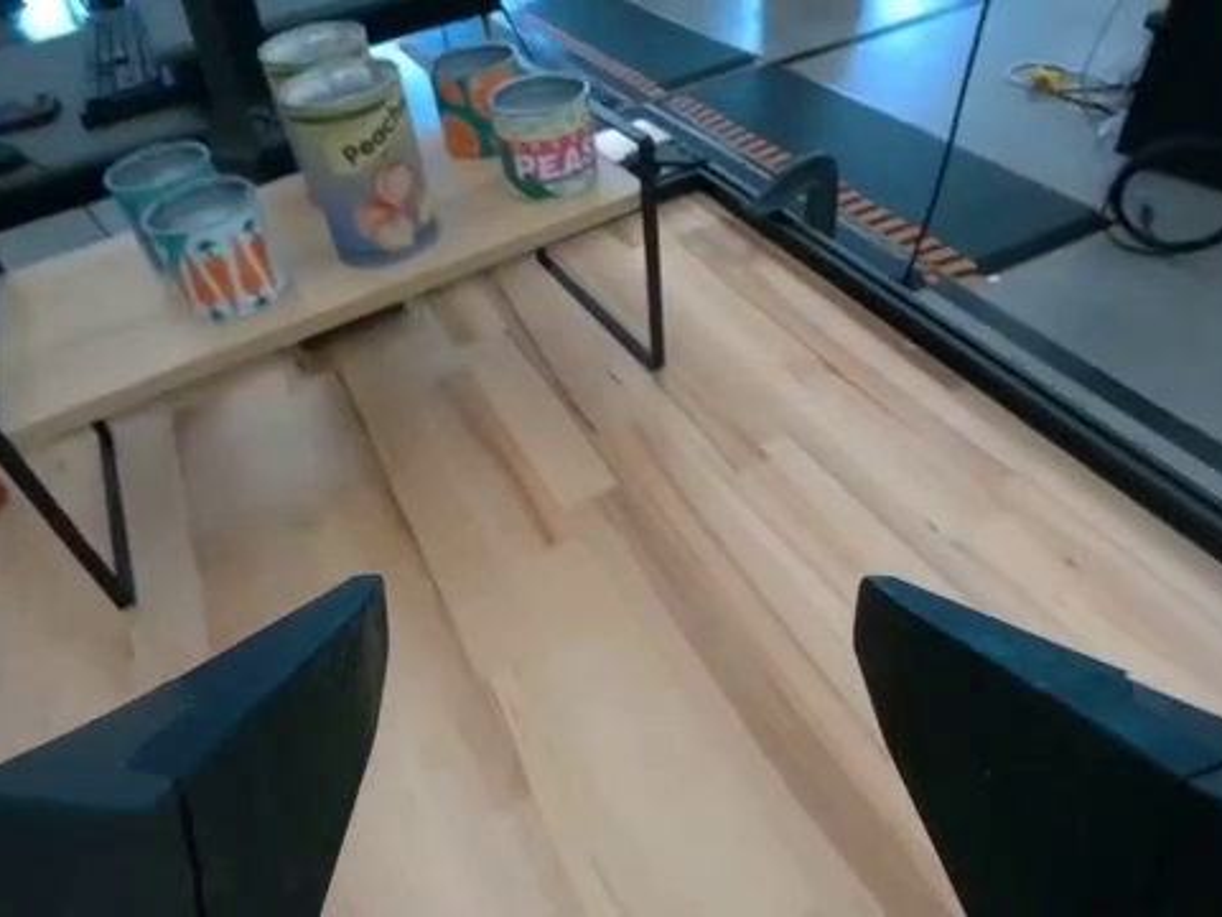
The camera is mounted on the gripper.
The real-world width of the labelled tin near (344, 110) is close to 0.066 m.
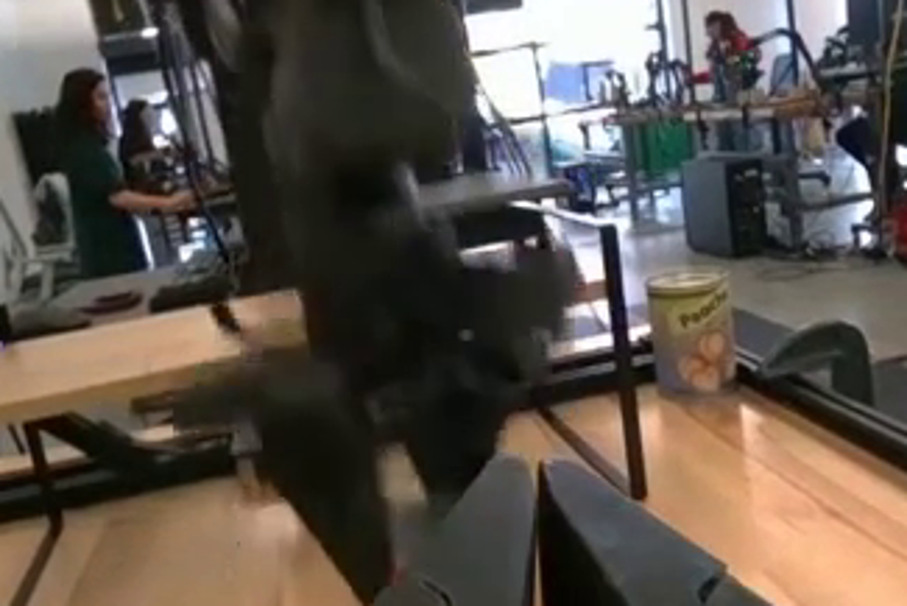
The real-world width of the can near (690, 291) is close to 0.063 m.
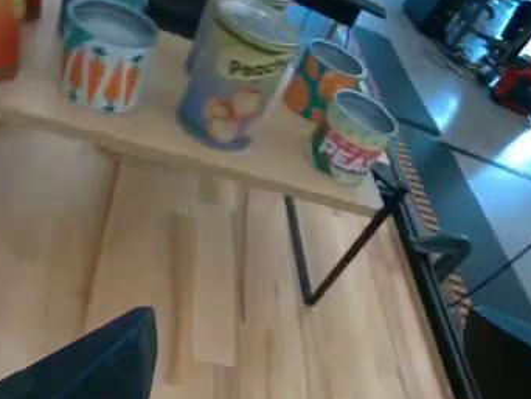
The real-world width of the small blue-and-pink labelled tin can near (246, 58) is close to 0.067 m.
